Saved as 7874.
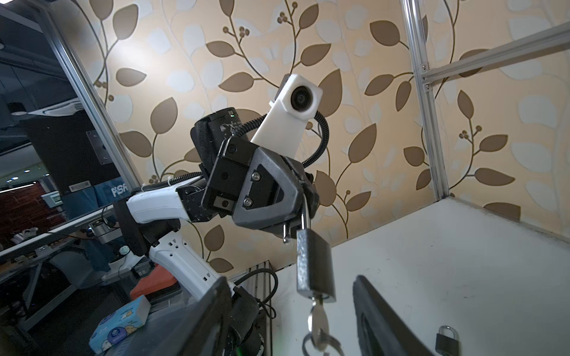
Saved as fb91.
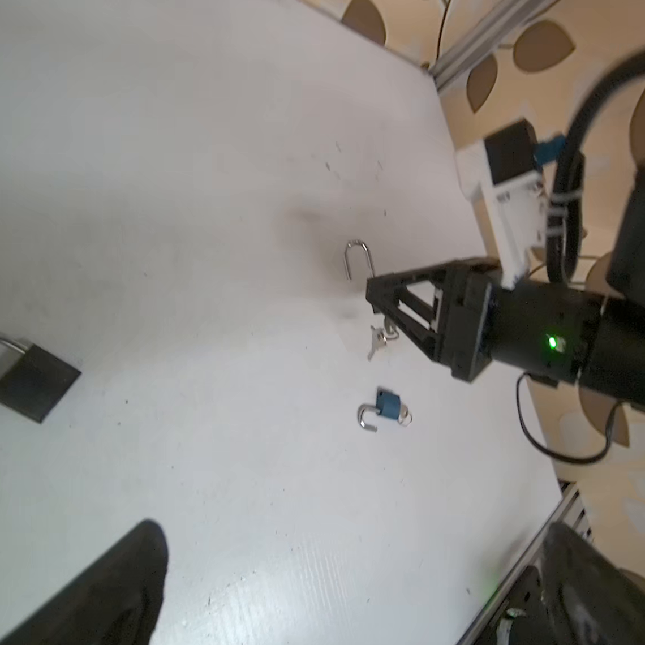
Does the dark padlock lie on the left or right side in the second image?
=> left
